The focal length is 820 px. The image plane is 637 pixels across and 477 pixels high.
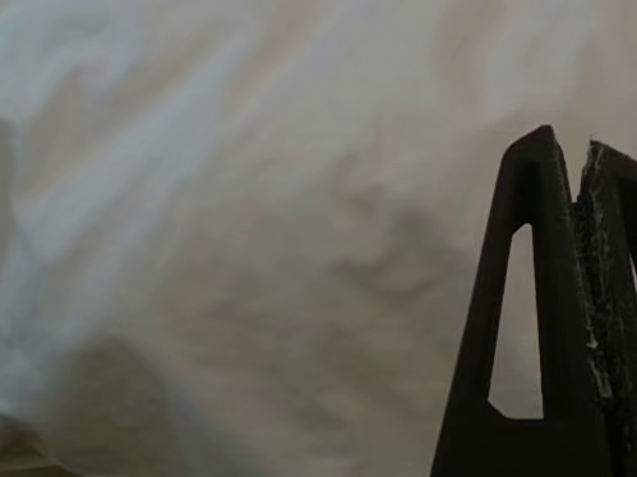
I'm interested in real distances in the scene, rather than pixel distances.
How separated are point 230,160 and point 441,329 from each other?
4.42 inches

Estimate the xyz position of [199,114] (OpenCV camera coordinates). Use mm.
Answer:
(-47, -52, 363)

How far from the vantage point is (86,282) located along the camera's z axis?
14.37 inches

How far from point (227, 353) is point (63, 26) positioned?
16.3 centimetres

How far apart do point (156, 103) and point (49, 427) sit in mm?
156

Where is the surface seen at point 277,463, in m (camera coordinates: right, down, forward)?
(-0.016, 0.100, 0.385)

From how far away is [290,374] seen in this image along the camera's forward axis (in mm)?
370

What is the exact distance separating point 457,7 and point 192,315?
0.177 metres

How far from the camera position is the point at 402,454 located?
0.394 metres

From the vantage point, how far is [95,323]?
1.205ft

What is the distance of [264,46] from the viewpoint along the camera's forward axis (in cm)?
37.2

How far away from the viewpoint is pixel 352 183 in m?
0.340

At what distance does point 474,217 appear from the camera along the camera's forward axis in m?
0.333

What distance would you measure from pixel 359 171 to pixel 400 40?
0.067m

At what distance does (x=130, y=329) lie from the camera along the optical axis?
364mm

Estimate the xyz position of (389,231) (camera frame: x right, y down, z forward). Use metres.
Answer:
(0.030, -0.003, 0.341)

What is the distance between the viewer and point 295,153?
1.136 ft

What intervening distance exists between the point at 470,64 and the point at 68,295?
0.190 meters
